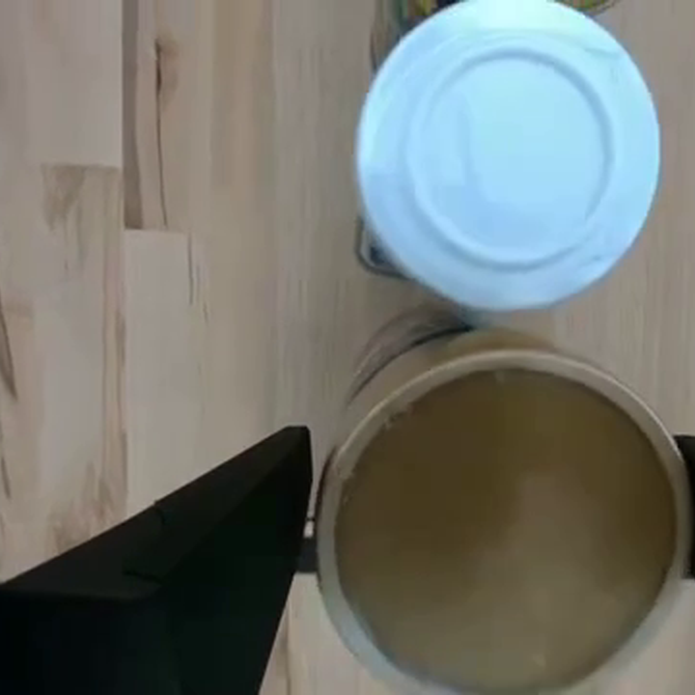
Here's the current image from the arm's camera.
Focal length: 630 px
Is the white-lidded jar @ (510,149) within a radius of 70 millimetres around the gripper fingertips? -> Yes
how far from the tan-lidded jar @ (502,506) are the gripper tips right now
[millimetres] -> Approx. 16 millimetres
